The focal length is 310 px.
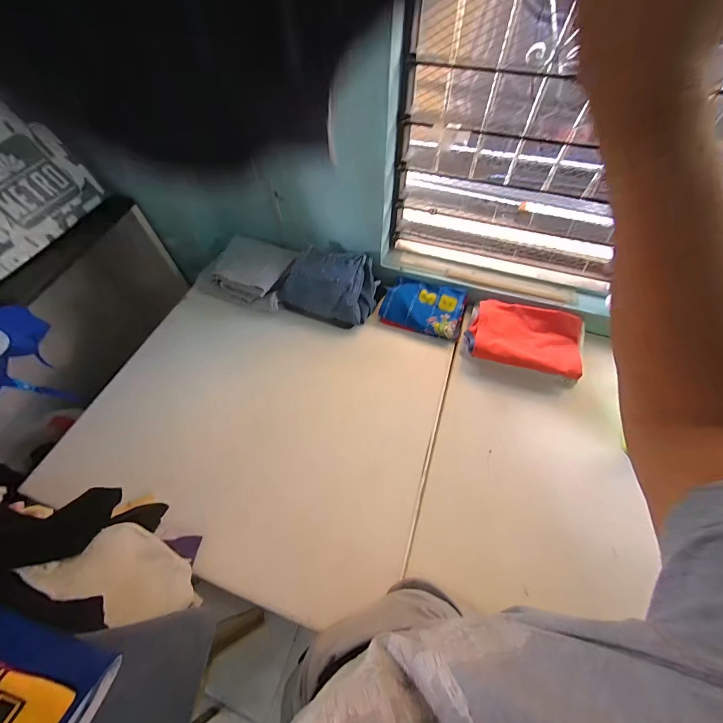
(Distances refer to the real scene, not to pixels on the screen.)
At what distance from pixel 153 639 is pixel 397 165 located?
97.9 centimetres

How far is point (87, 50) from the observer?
2.125ft

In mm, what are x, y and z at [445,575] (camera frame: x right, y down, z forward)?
(187, 478, 700)

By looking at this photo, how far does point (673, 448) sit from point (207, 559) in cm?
78.8

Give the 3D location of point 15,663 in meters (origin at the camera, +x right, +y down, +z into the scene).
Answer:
(-0.347, 0.304, 0.315)

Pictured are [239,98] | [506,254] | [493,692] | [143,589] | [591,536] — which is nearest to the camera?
[493,692]

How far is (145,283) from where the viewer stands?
3.542ft

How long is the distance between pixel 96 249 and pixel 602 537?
141.6 cm

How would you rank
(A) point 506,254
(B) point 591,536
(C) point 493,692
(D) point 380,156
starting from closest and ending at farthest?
(C) point 493,692 < (B) point 591,536 < (D) point 380,156 < (A) point 506,254

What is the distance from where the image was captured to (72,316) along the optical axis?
93.6 cm

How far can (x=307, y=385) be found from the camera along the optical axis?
0.888 meters

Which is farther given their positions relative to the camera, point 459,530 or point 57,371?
point 57,371

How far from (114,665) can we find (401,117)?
0.962 metres

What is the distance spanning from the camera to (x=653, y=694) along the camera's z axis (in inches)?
6.45

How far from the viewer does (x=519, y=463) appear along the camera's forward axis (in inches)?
25.42

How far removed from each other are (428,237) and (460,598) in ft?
3.030

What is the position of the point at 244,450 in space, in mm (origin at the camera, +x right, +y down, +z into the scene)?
(-298, 226, 796)

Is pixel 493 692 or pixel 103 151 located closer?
pixel 493 692

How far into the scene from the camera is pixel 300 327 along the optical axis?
0.894m

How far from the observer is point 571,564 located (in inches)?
22.42

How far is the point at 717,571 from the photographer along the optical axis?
0.165m

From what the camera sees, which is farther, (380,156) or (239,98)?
(239,98)

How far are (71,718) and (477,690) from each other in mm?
437
